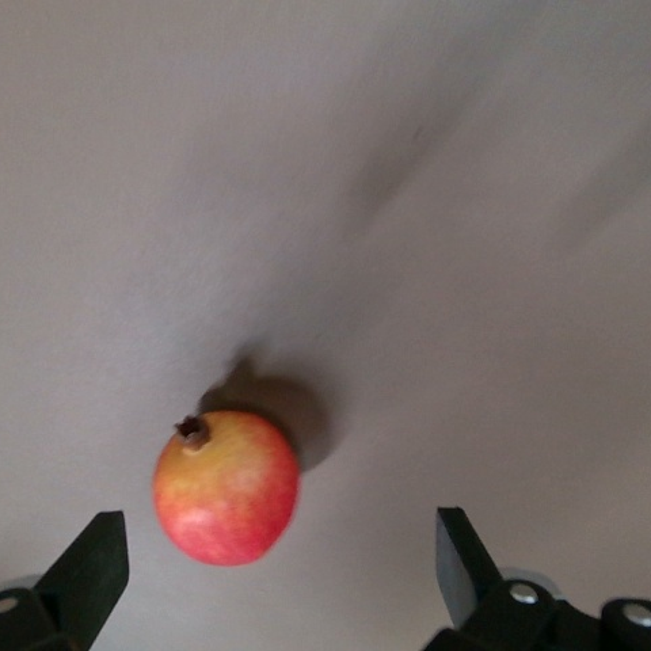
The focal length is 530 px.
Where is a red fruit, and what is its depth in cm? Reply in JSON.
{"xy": [227, 468], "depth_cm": 24.7}
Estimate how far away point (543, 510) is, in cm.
29.6
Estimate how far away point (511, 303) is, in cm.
23.8
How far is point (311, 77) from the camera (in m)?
0.205
